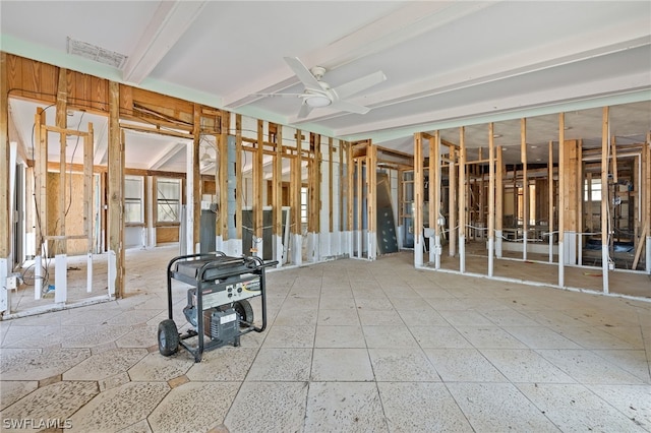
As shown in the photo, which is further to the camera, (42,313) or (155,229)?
(155,229)

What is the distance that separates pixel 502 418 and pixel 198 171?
4.77 meters

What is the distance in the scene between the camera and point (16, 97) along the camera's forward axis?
346 centimetres

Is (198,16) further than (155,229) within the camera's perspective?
No

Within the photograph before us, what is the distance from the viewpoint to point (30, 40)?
3.33 m

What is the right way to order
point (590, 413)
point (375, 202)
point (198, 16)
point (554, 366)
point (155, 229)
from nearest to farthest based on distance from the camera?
point (590, 413) < point (554, 366) < point (198, 16) < point (375, 202) < point (155, 229)

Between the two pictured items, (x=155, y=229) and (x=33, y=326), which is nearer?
(x=33, y=326)

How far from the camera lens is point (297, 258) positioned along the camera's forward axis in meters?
6.44

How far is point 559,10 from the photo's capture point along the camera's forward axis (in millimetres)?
2777

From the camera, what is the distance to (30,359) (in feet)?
8.08

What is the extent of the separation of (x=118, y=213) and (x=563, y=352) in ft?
17.1

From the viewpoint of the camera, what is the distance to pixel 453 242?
25.2ft

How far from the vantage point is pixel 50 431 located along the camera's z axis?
167cm

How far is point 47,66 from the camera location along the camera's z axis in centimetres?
359

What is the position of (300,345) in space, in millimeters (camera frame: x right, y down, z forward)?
(-224, 1155, 2730)

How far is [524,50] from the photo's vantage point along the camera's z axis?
11.5 feet

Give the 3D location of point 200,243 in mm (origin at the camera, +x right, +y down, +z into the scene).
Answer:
(-2086, 451, 5094)

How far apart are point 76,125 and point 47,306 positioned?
3.38 meters

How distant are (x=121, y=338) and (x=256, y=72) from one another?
345 centimetres

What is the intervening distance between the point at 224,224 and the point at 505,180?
9634 millimetres

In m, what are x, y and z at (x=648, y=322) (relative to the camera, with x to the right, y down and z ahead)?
(3.41, 1.12, 3.22)

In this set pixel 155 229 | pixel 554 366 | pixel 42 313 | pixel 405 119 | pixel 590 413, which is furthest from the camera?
pixel 155 229

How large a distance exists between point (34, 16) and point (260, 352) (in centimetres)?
382
